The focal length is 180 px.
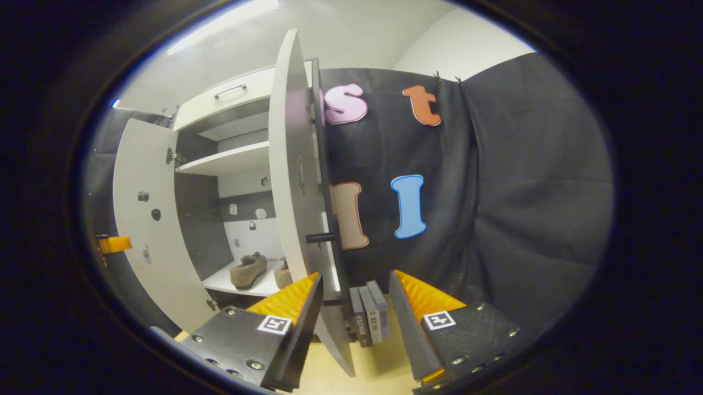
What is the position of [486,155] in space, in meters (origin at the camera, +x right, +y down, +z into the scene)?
(0.692, -0.270, 0.690)

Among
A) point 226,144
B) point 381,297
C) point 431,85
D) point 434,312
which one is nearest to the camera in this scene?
point 434,312

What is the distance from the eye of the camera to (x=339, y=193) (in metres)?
0.70

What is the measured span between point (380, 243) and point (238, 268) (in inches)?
22.72

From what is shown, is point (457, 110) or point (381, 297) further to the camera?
point (457, 110)

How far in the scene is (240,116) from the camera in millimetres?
435

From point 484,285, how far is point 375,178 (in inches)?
36.71

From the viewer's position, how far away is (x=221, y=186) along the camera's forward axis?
62.6 cm

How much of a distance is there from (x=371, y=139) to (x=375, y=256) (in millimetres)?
585

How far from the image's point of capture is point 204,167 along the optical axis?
16.79 inches

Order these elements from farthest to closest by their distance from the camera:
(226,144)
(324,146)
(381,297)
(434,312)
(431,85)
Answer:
(431,85) → (226,144) → (381,297) → (324,146) → (434,312)

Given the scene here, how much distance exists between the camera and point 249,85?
0.34m

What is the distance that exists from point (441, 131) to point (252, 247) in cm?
109.4

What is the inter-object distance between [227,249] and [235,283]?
0.33 metres

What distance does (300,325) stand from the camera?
0.07m

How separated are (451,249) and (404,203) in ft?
1.38

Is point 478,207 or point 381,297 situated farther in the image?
point 478,207

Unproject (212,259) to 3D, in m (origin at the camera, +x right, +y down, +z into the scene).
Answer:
(-0.548, 0.257, 0.502)

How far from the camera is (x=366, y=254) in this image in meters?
0.75

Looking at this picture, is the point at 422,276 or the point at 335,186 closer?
the point at 335,186

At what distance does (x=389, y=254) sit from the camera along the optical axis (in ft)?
2.52

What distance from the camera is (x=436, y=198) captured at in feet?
2.52

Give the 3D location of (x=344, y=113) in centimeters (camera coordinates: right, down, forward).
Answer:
(-3.4, -43.5, 68.3)
